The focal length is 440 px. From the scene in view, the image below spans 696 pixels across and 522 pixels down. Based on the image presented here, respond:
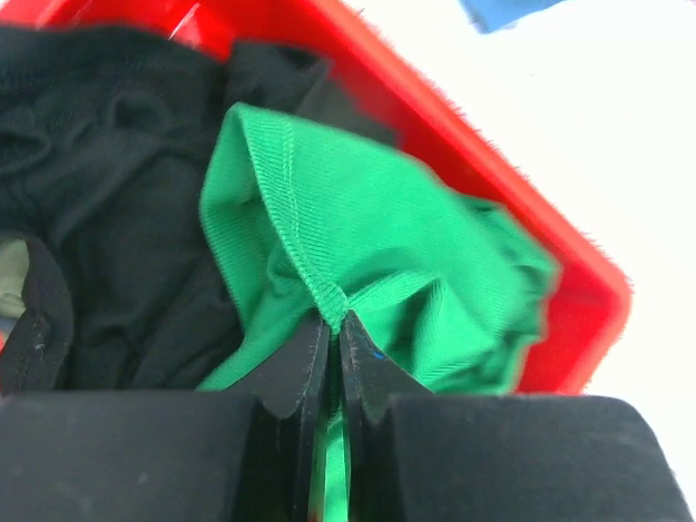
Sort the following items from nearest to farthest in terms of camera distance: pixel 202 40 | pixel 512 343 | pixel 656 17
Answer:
pixel 512 343 → pixel 202 40 → pixel 656 17

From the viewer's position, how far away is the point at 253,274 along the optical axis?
0.168 metres

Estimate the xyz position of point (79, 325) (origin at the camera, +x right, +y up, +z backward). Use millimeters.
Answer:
(-103, -25, -164)

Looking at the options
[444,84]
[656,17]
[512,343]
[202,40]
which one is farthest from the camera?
[656,17]

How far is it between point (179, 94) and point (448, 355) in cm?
16.0

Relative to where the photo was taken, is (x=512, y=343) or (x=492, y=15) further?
(x=492, y=15)

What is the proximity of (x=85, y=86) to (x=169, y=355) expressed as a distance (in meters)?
0.113

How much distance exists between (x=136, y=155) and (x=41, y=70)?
0.049 meters

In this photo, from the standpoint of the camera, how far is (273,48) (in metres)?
0.187

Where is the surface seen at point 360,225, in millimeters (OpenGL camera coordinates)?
(5, 14, -167)

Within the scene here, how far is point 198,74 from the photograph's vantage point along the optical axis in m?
0.193

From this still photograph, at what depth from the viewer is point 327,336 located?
117 millimetres

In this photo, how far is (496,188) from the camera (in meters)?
0.202

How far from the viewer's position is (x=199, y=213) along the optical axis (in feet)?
0.575

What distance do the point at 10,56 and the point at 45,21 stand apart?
0.71 inches

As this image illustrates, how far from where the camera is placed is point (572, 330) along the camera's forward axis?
233mm

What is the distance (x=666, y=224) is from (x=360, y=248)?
277 millimetres

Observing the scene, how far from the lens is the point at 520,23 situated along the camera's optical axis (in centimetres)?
28.1

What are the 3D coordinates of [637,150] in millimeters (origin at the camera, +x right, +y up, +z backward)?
(204, 78, -310)

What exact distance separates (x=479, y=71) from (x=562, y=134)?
0.237 feet

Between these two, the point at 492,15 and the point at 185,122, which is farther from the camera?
the point at 492,15

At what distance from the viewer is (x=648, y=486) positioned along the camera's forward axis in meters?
0.030

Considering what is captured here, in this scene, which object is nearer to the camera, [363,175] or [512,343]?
[363,175]
